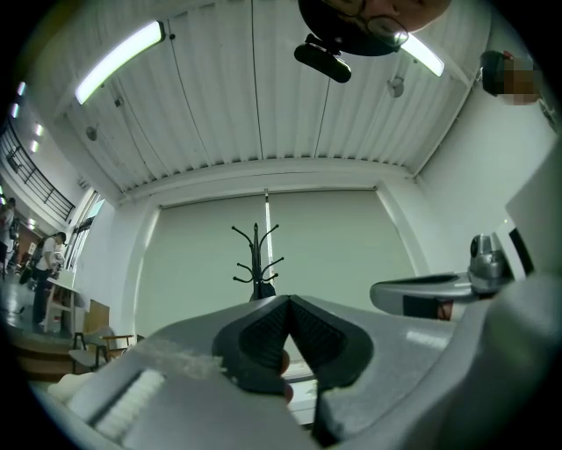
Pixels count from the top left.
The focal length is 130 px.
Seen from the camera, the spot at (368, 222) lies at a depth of 152.1 centimeters.
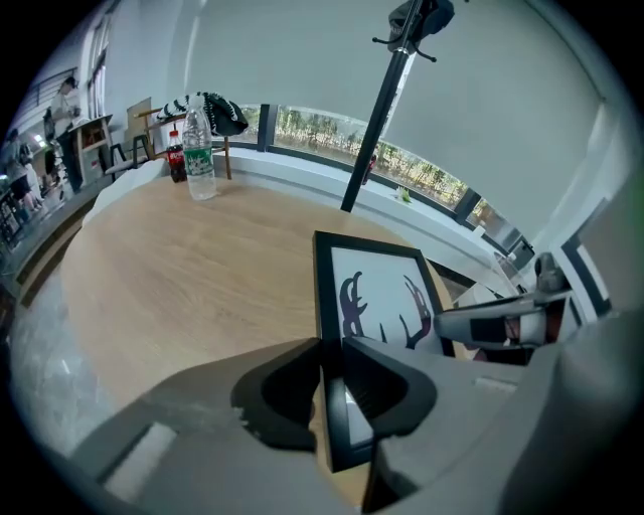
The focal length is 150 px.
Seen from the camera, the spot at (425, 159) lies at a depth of 73.5 centimeters.
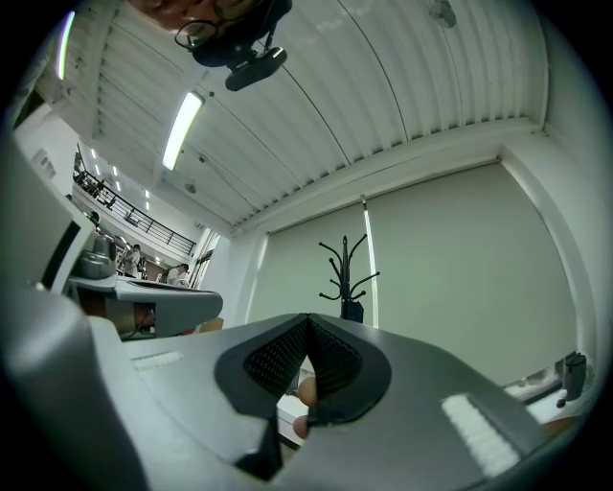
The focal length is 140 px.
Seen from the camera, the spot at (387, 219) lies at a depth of 129.8 centimeters.
